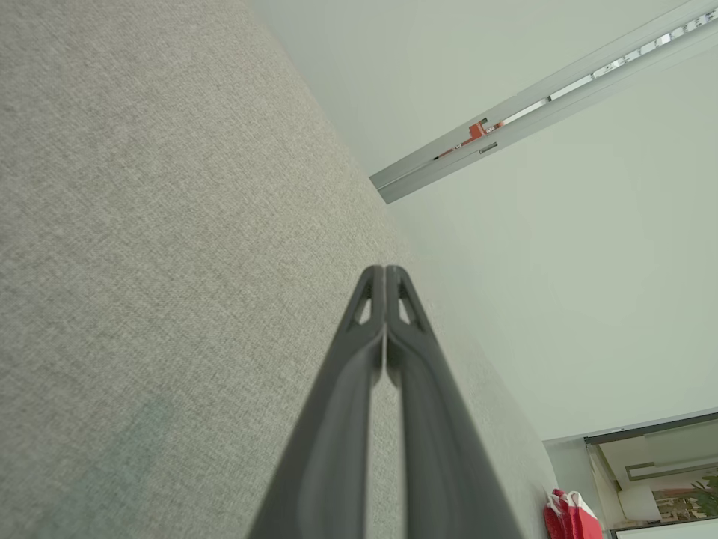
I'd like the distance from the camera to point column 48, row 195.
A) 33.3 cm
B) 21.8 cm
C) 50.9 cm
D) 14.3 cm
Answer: D
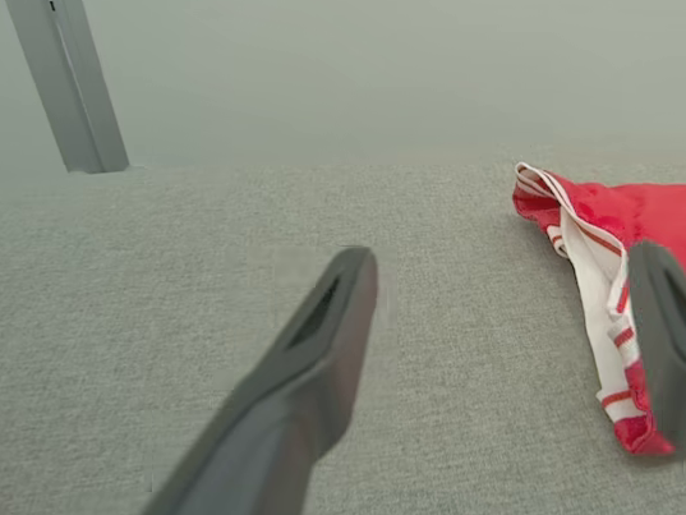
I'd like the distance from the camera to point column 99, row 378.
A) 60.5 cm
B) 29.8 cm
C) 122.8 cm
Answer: B
